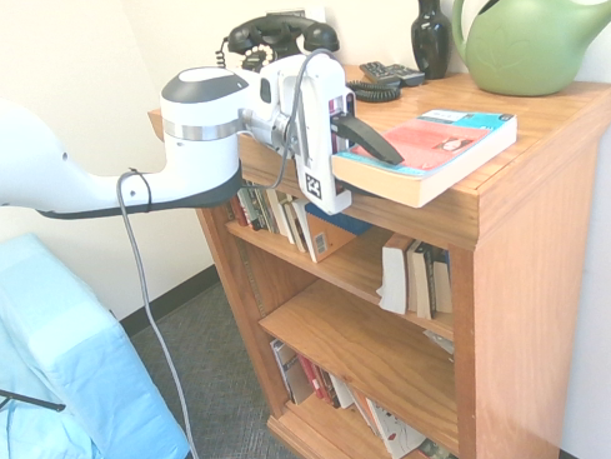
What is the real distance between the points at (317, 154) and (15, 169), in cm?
31.8
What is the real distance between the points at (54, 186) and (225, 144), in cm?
20.1
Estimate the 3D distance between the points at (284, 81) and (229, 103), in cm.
8.7
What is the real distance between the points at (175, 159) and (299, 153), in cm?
16.0
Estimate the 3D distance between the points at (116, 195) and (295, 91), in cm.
24.9
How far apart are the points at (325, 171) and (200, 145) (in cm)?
16.1
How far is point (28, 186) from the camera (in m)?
0.504
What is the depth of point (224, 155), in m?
0.639
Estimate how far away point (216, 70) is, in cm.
63.1
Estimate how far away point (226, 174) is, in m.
0.655
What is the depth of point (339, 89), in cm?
55.6
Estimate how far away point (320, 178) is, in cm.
63.1
